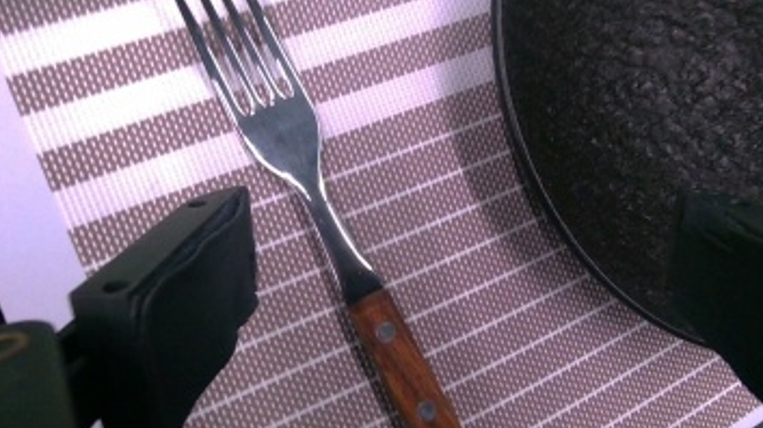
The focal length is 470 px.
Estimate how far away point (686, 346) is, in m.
0.17
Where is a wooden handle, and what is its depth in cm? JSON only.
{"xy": [422, 403], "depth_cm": 14.4}
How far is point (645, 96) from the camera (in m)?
0.16
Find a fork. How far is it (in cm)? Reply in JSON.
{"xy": [275, 119], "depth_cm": 14.4}
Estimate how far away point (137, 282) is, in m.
0.06
